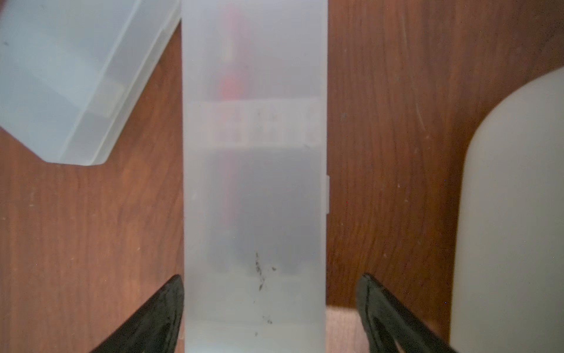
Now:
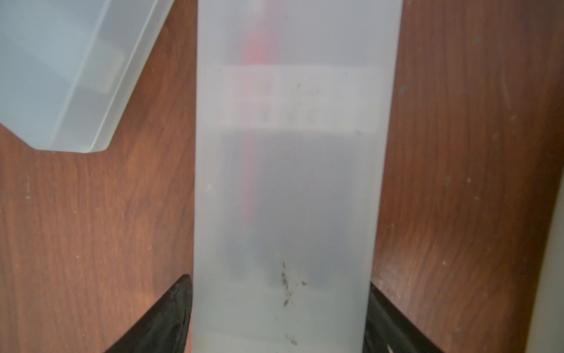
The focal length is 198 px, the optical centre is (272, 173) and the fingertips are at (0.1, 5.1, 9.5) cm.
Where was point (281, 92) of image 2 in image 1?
[248, 118]
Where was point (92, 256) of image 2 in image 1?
[86, 258]
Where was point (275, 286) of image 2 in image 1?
[251, 274]
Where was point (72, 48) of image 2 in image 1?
[84, 83]
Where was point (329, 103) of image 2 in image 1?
[286, 127]
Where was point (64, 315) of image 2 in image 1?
[56, 314]
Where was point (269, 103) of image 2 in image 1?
[240, 128]
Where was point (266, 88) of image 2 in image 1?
[238, 116]
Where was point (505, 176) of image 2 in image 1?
[426, 183]
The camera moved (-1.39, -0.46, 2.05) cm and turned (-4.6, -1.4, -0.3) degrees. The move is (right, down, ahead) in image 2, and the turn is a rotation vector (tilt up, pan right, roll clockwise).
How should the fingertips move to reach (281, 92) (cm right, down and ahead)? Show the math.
Match in image 1: (248, 118)
Lens distortion: small
With the camera's turn undone = (248, 118) rotated by (4.6, 1.4, 0.3) degrees = (253, 101)
Parallax in x = 253 - 281 = -28 px
Pixels from centre = 253 - 272 = -19 px
Depth = (focal length × move right - pixels from centre × move ahead) / parallax = (198 × (-1.39) - (-19) × 2.05) / (-28) = (-275.22 - (-38.95)) / (-28) = -236.27 / (-28) = 8.4 cm
Right of the camera ≈ 0.4 cm
Down from the camera ≈ -3.2 cm
Offset = (right, down, depth) - fingertips = (0.4, -3.2, 8.4) - (0.1, 5.1, 9.5) = (0.3, -8.3, -1.1) cm
Is that point where the fingertips would close? no
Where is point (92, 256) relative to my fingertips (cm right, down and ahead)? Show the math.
Match in image 1: (86, 258)
Lens distortion: small
With the camera's turn undone = (86, 258) rotated by (4.6, 1.4, 0.3) degrees = (100, 237)
Parallax in y = 237 - 256 = -19 px
Pixels from centre = 237 - 173 = 64 px
Depth = (focal length × move down - pixels from centre × move ahead) / parallax = (198 × (-0.46) - 64 × 2.05) / (-19) = (-91.08 - 131.2) / (-19) = -222.28 / (-19) = 11.7 cm
Right of the camera ≈ -10.6 cm
Down from the camera ≈ 4.6 cm
Offset = (right, down, depth) - fingertips = (-10.6, 4.6, 11.7) - (0.1, 5.1, 9.5) = (-10.7, -0.5, 2.2) cm
Is that point where the fingertips would close? no
